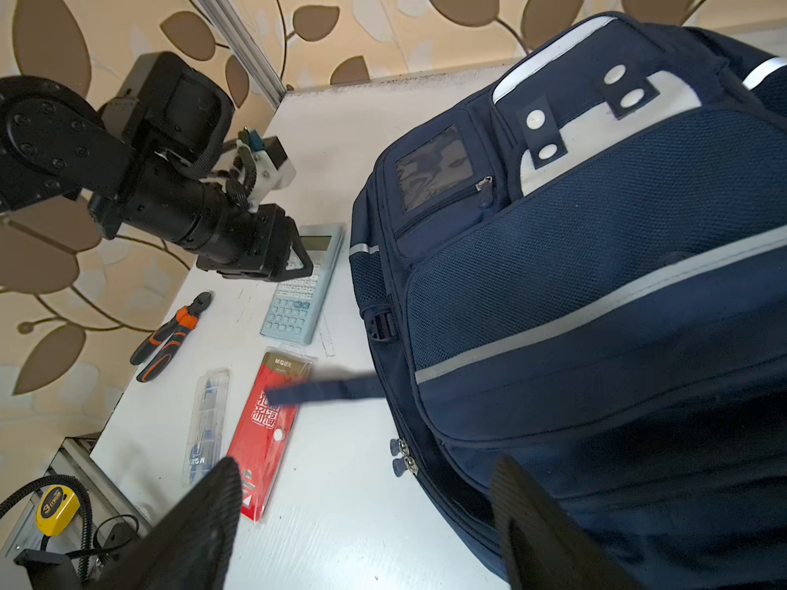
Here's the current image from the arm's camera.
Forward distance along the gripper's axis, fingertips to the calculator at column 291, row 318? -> approx. 32.5 centimetres
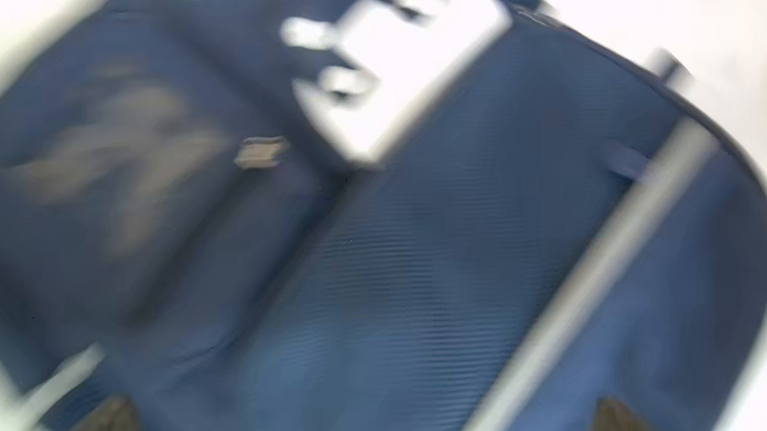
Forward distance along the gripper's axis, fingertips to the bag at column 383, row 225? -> approx. 12.0 centimetres
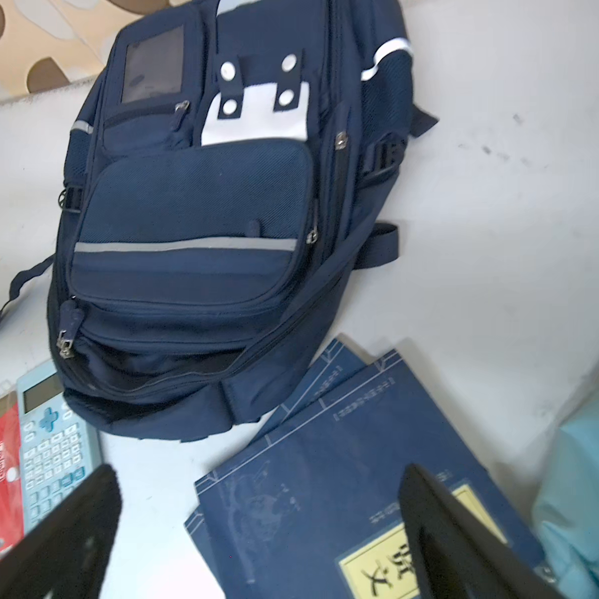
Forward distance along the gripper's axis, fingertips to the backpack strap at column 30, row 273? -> approx. 31.3 centimetres
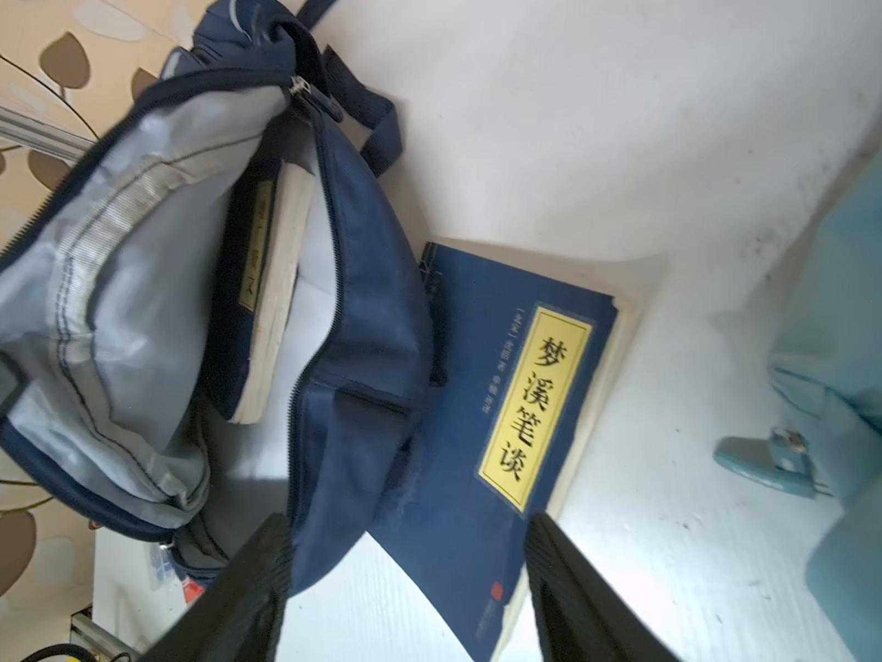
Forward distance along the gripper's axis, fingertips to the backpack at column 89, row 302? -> approx. 9.1 centimetres
